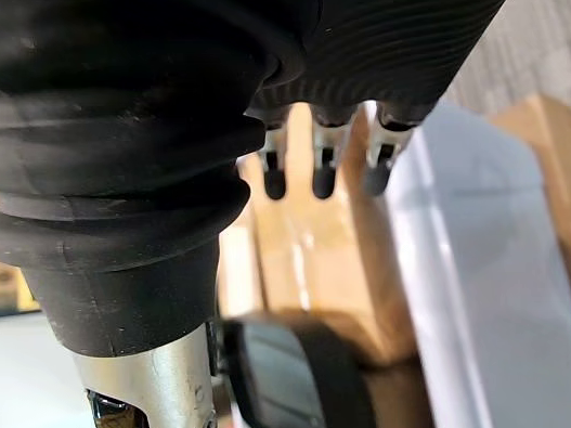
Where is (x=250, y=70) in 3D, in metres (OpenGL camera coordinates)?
(-0.007, 0.027, -0.065)

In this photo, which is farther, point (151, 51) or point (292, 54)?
point (292, 54)

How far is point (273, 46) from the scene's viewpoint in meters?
0.066

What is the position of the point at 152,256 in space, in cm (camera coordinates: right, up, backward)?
(-2.5, -0.8, -6.1)

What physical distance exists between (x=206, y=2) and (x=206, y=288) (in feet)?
0.190

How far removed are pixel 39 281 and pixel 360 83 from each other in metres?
0.100

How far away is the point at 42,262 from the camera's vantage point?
0.058 m

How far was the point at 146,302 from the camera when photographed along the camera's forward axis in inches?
2.79

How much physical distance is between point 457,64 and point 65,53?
101 millimetres

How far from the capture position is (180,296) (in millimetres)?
74

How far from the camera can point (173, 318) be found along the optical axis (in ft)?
0.248

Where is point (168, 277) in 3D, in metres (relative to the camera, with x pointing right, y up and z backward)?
(-0.026, -0.014, -0.070)

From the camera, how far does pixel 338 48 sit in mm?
87

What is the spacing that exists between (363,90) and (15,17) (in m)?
0.091

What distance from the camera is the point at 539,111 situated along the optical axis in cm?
55.5

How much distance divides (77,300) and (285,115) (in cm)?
10.3

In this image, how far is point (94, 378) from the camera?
75 mm

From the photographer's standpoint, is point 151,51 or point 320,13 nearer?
point 151,51

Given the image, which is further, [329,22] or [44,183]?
[329,22]

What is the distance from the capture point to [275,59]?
0.070 m
